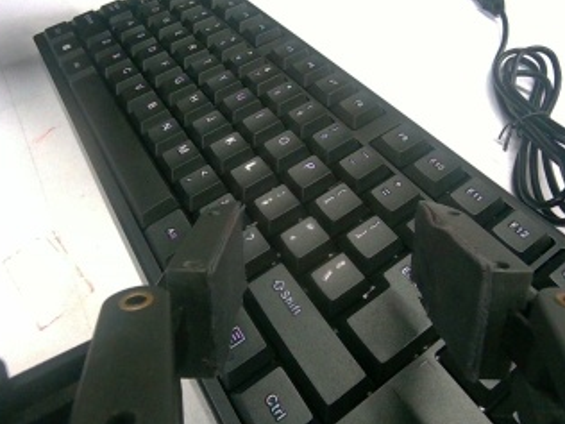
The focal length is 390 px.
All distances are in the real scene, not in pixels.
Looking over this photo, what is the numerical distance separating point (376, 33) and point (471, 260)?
21.7cm

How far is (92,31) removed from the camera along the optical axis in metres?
0.24

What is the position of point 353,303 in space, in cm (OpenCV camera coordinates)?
(2.3, 3.0, 12.6)

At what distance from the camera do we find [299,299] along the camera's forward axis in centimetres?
12.5

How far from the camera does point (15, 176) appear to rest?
7.87 inches

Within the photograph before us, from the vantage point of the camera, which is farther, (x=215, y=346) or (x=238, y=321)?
(x=238, y=321)

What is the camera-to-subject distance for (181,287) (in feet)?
0.24

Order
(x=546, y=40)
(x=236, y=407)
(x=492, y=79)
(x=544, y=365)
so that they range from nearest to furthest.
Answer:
(x=544, y=365)
(x=236, y=407)
(x=492, y=79)
(x=546, y=40)

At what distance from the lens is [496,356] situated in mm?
70

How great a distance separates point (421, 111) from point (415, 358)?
134 millimetres

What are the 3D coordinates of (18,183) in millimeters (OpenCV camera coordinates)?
(-132, -14, 197)

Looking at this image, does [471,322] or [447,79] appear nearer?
[471,322]

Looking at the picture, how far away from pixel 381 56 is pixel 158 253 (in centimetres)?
17.5

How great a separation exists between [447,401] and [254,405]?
54 mm

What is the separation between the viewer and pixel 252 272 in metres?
0.14

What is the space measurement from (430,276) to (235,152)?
10.2 centimetres

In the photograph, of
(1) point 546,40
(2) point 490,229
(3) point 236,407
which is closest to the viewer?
(3) point 236,407

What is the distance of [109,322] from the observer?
6.3 centimetres

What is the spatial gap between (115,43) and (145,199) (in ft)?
0.42

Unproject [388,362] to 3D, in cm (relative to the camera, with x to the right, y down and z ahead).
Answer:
(3.1, 4.4, 11.2)

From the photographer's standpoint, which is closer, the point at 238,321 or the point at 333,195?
the point at 238,321

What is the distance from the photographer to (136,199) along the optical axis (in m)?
0.16

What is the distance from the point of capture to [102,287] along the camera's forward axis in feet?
0.52
